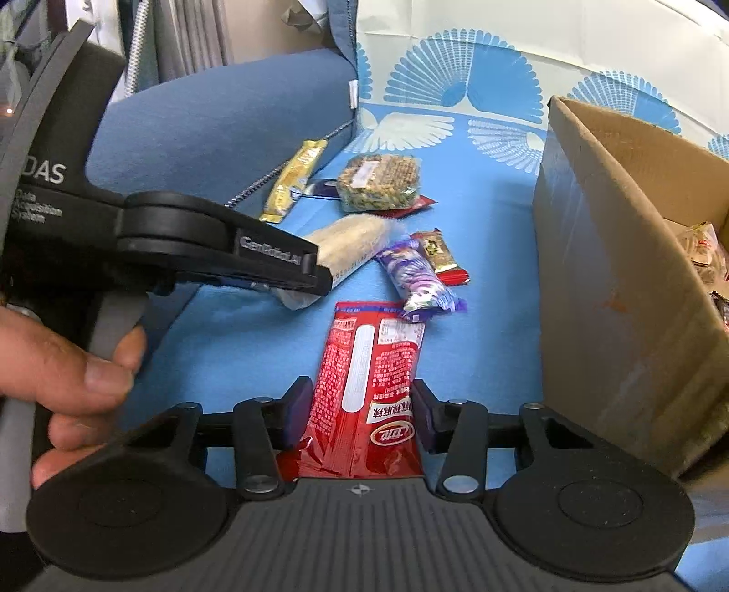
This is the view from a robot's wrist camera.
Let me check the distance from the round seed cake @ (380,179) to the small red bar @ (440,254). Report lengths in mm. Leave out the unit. 99
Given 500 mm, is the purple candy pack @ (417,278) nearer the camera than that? Yes
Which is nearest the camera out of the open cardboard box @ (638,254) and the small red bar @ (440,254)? open cardboard box
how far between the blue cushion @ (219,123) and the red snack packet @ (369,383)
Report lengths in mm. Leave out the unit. 271
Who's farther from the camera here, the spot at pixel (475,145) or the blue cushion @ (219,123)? spot at pixel (475,145)
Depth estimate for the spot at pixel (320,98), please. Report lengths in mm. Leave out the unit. 419
